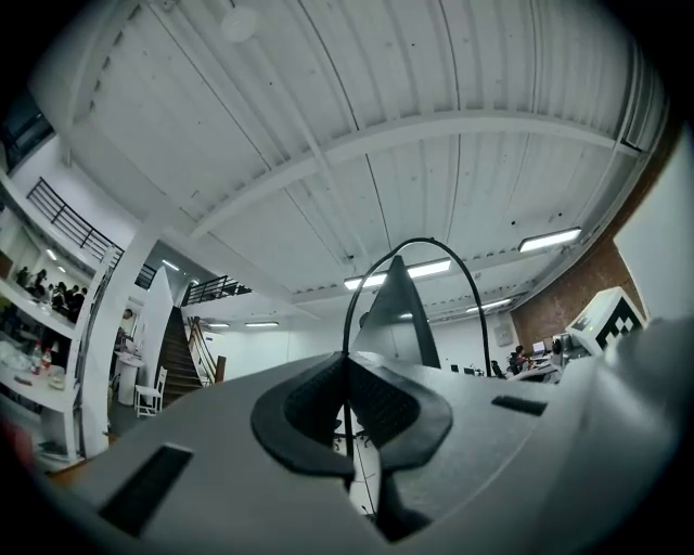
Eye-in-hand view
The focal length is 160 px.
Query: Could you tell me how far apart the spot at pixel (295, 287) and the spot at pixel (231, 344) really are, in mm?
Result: 3985mm
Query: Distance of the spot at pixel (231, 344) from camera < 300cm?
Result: no
